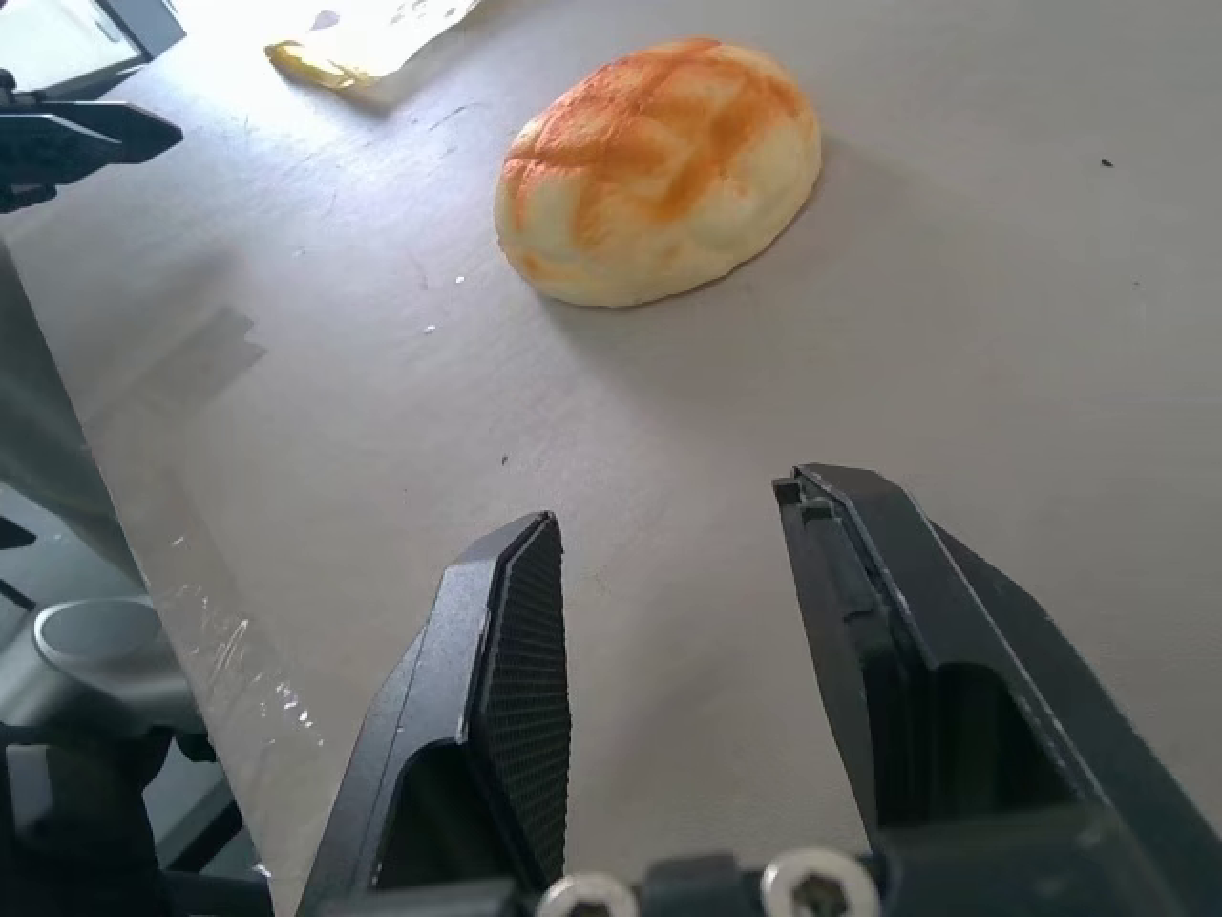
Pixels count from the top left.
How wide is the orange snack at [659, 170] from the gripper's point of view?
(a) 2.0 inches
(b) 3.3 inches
b
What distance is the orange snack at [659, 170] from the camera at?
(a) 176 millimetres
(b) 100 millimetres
a
